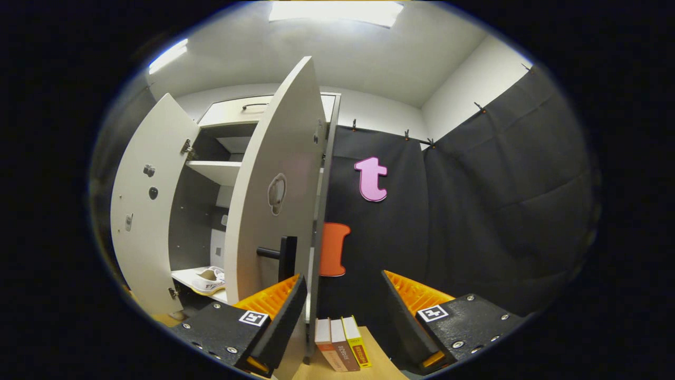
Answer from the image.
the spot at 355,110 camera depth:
177.6 cm
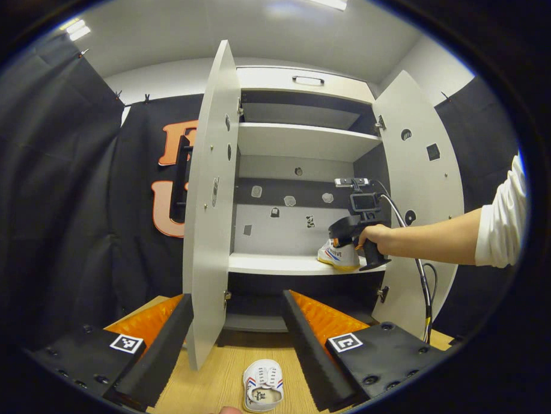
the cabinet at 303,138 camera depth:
60.3 cm
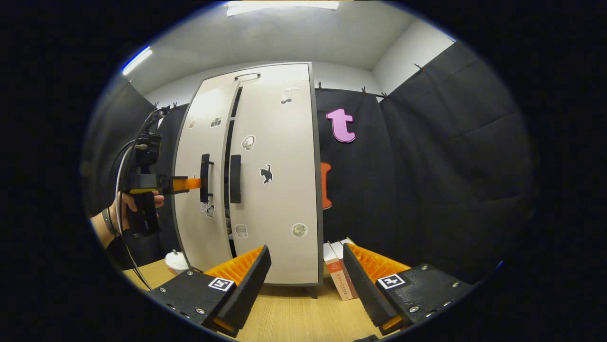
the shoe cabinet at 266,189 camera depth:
40.7 cm
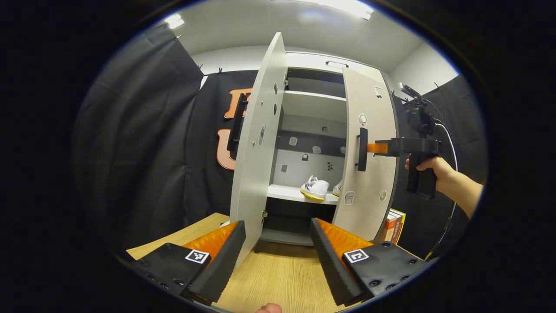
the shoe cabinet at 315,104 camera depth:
57.6 cm
